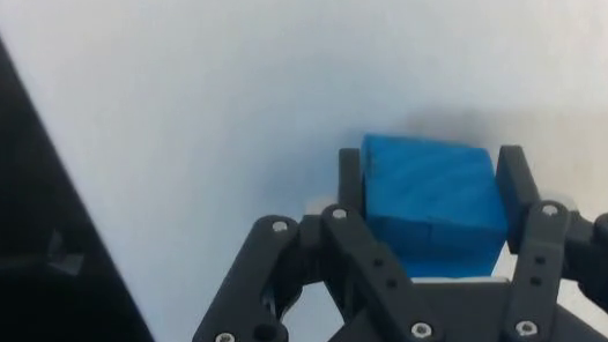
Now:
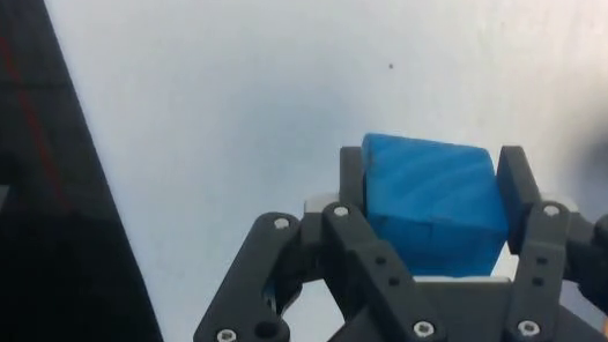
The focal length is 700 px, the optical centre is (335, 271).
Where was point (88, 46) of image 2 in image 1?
[151, 287]
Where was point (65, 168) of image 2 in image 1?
hidden
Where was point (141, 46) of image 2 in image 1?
[202, 288]
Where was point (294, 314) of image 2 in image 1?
out of view
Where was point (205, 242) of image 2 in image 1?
out of view
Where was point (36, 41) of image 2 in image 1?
hidden
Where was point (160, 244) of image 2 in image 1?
out of view
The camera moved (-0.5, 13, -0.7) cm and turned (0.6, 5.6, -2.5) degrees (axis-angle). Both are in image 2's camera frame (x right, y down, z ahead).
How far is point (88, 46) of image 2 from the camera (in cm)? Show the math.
Match in image 1: (151, 287)
Lens distortion: small
With the camera's turn undone = (151, 287) rotated by (-0.6, -5.6, 2.5) degrees = (75, 285)
Shift in y = 285 - 46 = 239 px
Pixels from centre = 285 - 271 = 14 px
Depth = (focal length * move down - pixels from centre * move ahead) / shift = (700 * 13 - 14 * (-0.7)) / 239 = (9100 - (-9.8)) / 239 = 9109.8 / 239 = 38.1 cm
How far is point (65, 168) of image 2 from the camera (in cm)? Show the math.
Match in image 1: hidden, so can't triangulate
Depth ~ 145.2 cm
